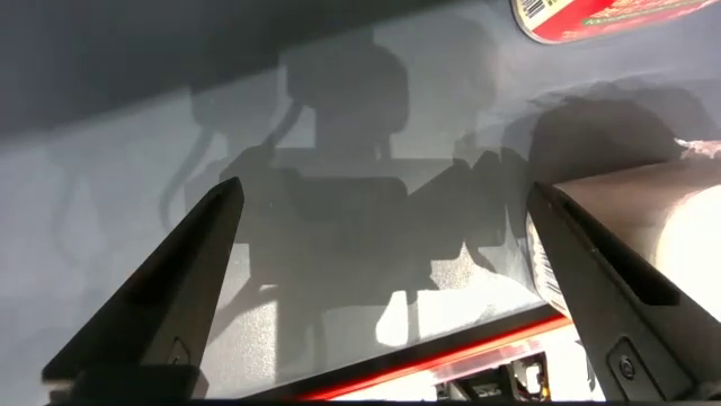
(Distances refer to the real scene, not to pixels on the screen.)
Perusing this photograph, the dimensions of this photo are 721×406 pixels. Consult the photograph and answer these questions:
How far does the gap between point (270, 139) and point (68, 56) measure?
0.09 metres

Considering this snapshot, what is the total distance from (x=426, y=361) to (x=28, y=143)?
190mm

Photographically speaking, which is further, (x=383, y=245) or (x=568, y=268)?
(x=383, y=245)

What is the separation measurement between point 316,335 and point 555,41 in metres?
0.16

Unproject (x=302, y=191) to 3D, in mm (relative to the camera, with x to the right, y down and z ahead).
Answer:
(-23, -7, 153)

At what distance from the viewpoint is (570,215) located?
10.8 cm

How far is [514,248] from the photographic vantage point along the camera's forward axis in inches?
6.26

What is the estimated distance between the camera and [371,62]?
150 mm

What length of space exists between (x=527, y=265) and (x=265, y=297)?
115mm

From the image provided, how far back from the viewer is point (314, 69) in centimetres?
15.0

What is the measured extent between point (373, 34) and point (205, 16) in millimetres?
68

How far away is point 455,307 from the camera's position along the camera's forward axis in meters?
0.16

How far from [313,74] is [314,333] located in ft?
0.35

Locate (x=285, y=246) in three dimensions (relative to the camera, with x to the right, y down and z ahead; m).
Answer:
(-0.030, 0.016, 0.154)

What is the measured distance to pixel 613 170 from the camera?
157mm

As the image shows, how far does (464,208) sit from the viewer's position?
15.5cm

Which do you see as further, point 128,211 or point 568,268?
point 128,211

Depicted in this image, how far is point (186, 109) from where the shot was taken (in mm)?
150

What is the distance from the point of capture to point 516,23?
5.90 inches

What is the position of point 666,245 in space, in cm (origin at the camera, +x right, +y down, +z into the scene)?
(7.9, 0.9, 9.3)

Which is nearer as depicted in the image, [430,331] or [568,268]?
[568,268]
